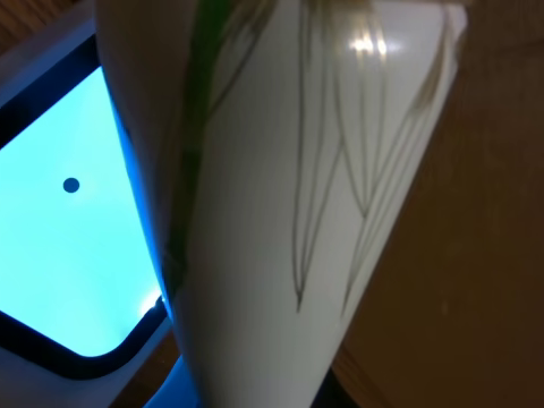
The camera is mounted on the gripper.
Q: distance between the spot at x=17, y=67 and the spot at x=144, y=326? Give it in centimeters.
8.0 cm.
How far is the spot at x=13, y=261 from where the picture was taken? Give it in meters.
0.088 m.
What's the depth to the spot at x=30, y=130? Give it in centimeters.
8.9 cm.
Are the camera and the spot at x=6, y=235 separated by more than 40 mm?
Yep.
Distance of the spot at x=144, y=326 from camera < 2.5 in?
Nope.
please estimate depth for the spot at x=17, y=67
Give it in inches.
3.5 in.
